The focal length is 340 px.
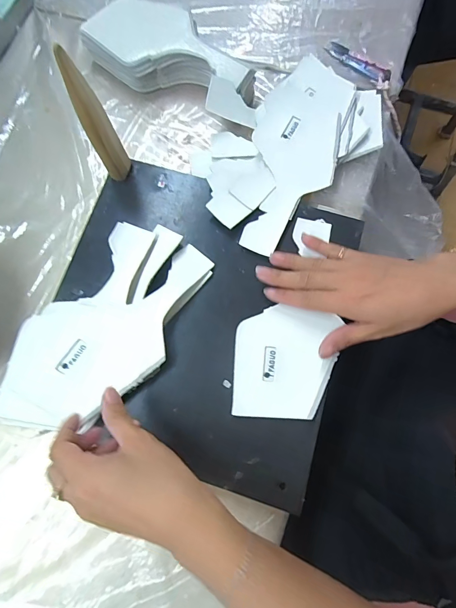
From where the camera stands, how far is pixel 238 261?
36.8 cm

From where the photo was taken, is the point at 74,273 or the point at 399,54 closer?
the point at 74,273

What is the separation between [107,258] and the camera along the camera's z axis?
0.37 m

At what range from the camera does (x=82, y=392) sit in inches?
12.48

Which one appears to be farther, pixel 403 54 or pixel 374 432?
pixel 403 54

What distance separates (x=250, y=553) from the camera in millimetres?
232

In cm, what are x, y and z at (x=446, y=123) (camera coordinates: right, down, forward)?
(77.9, -64.2, 121.6)

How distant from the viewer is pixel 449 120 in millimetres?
1210

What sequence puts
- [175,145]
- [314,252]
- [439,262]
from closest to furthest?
[439,262] → [314,252] → [175,145]

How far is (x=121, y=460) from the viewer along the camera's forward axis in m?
0.24

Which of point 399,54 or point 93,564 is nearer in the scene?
point 93,564

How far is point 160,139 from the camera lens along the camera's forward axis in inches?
17.13

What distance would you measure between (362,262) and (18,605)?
0.45 meters

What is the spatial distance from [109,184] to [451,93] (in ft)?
5.11

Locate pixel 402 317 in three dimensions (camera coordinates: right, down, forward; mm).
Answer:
(154, 12, 301)

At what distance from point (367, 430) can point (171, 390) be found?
0.22 meters

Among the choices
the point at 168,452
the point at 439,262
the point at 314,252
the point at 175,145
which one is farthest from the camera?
the point at 175,145

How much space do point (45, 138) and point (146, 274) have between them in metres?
0.25

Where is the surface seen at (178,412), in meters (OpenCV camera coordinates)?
(-0.048, 0.106, 0.334)

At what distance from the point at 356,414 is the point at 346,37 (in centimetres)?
49.3

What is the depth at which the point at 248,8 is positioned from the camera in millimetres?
474

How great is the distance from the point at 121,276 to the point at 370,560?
0.39 metres

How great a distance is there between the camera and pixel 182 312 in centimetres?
35.4
